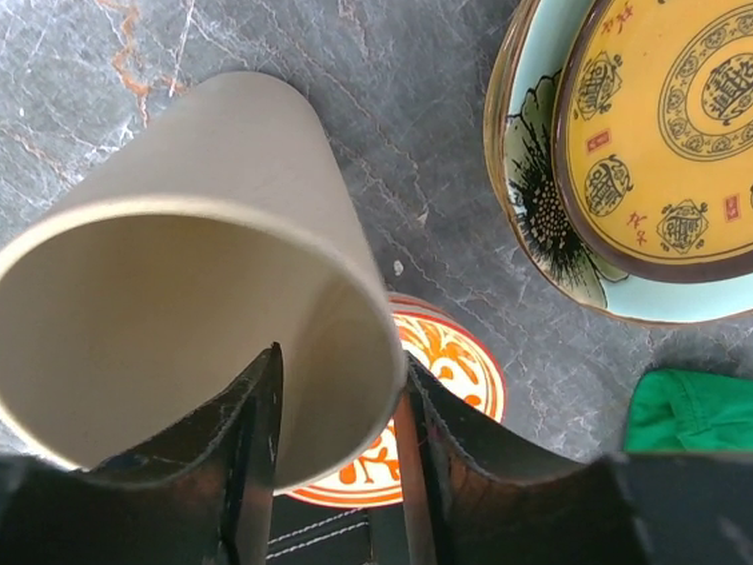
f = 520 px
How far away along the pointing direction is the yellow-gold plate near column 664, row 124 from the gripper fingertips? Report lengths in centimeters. Roughly 9 centimeters.
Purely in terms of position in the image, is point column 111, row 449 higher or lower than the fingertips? Lower.
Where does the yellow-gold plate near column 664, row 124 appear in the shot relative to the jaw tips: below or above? Above.
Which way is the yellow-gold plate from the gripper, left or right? Right.
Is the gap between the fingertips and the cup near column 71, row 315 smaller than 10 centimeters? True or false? True.
